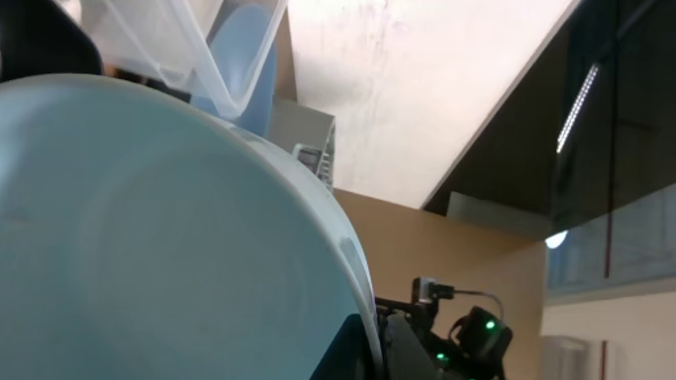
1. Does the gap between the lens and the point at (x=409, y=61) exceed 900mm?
no
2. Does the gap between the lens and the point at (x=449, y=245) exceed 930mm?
yes
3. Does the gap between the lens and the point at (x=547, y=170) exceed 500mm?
yes
